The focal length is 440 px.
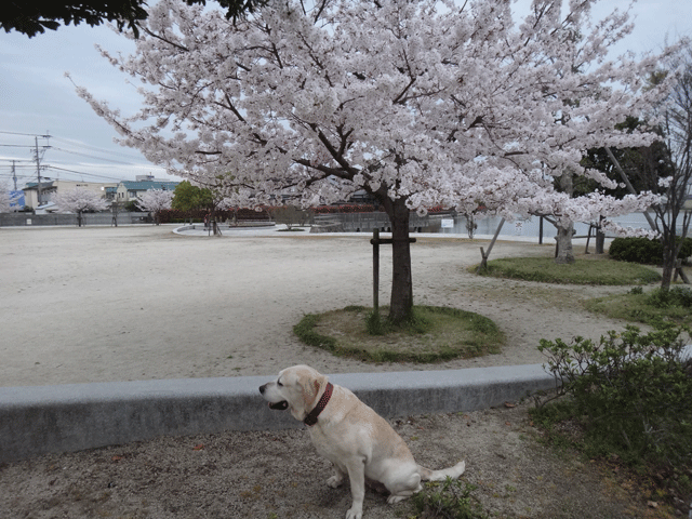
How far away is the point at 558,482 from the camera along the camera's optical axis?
2.64 m

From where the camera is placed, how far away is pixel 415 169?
5.14m

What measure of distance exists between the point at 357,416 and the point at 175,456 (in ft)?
4.53

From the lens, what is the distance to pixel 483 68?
208 inches

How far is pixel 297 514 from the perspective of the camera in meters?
2.41

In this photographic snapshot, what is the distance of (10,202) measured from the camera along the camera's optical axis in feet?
230

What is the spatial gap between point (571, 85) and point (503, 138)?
1.37 m

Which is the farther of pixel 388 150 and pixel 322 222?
pixel 322 222

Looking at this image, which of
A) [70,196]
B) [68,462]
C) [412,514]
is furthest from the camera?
[70,196]

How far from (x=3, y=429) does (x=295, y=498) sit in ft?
6.48

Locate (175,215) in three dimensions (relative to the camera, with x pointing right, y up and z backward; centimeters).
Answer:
(-2287, 588, -5909)

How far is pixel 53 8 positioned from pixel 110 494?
306cm

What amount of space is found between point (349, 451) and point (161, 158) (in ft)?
17.1

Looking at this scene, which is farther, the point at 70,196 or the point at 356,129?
the point at 70,196

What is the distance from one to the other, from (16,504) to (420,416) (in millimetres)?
2620

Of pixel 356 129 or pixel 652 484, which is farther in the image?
pixel 356 129

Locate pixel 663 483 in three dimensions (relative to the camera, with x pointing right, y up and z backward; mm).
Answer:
(1859, -1314, -2578)

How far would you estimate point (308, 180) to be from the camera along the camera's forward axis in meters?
6.94

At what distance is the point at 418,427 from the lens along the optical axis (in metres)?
3.30

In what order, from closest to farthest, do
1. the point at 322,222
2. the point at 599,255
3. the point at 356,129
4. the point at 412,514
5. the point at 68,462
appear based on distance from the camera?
the point at 412,514 < the point at 68,462 < the point at 356,129 < the point at 599,255 < the point at 322,222

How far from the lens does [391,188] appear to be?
211 inches

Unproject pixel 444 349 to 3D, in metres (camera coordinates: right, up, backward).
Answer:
(1.26, -1.15, -5.59)

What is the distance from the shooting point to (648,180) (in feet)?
31.5
